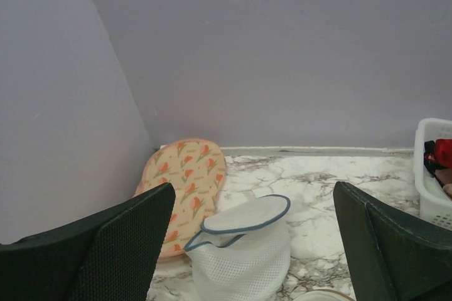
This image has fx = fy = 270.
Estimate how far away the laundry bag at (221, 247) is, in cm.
43.2
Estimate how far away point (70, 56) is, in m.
0.459
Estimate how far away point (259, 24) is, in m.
0.528
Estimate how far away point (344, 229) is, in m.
0.131
